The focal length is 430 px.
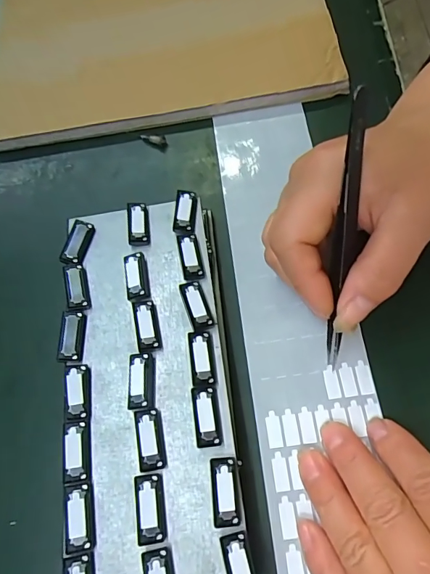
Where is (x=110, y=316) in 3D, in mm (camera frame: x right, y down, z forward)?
(-56, 16, 228)

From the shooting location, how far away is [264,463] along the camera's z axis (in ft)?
0.673

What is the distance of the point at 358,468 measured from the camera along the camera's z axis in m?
0.181

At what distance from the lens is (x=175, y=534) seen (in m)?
0.182

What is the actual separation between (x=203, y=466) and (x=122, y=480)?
3.8cm

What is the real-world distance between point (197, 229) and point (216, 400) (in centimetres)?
9.6

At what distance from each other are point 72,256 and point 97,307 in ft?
0.110

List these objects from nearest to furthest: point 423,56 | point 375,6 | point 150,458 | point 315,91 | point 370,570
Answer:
1. point 370,570
2. point 150,458
3. point 315,91
4. point 375,6
5. point 423,56

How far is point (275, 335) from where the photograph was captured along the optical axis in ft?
0.756

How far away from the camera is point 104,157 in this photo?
0.981ft

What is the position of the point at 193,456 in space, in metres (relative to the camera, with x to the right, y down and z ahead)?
(-0.010, 0.077, 0.194)

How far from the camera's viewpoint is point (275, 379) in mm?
221

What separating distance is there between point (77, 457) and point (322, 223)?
151 millimetres

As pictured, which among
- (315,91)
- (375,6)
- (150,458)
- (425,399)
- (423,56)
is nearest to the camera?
(150,458)

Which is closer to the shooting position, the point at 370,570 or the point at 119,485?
the point at 370,570

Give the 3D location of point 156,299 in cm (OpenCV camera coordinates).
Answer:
(-3.1, 0.7, 22.9)

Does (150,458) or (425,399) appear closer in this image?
(150,458)

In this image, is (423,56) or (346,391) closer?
(346,391)

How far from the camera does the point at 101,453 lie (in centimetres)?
19.9

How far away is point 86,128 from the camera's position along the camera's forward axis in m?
0.296

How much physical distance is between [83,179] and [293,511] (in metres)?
0.244

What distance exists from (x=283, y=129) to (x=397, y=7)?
1.510 m

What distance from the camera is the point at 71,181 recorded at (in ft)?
0.991
